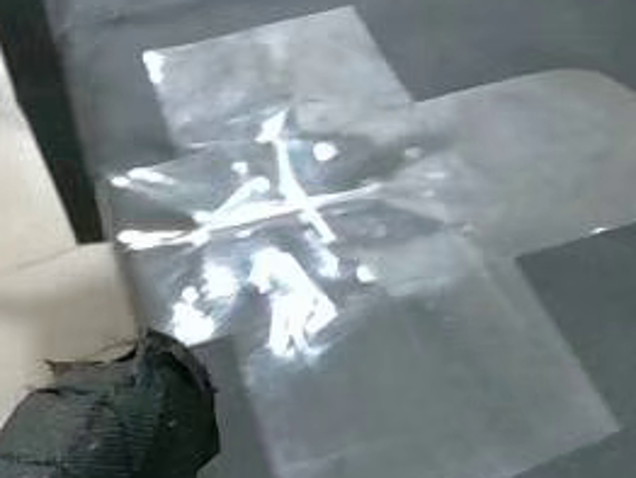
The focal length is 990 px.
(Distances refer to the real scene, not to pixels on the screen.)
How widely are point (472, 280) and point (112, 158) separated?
0.095m

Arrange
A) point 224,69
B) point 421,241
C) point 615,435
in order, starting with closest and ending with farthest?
point 615,435 < point 421,241 < point 224,69

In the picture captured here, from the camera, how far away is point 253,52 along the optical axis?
0.273 metres

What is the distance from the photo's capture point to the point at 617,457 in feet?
0.561

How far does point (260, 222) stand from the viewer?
8.97 inches

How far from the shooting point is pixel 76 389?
3.51 inches

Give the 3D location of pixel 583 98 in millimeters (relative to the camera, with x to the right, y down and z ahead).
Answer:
(67, -36, 244)

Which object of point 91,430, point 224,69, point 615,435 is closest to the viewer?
point 91,430

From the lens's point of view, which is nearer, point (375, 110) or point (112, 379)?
point (112, 379)

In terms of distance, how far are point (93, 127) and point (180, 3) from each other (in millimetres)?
58

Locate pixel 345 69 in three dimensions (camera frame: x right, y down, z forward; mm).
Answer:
(8, -45, 263)

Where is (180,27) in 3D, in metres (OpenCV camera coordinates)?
(-0.038, -0.059, 0.286)

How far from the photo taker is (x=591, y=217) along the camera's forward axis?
214 millimetres

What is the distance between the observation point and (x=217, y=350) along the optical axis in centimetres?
20.6

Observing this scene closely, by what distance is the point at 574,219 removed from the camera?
21.4cm

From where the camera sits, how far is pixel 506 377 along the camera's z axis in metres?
0.187

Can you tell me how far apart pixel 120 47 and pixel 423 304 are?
0.127m

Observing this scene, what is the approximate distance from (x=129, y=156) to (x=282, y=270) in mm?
55

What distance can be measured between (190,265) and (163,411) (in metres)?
0.132

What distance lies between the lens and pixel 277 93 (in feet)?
0.850

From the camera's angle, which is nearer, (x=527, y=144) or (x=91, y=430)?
(x=91, y=430)

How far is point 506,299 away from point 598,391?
2.9cm
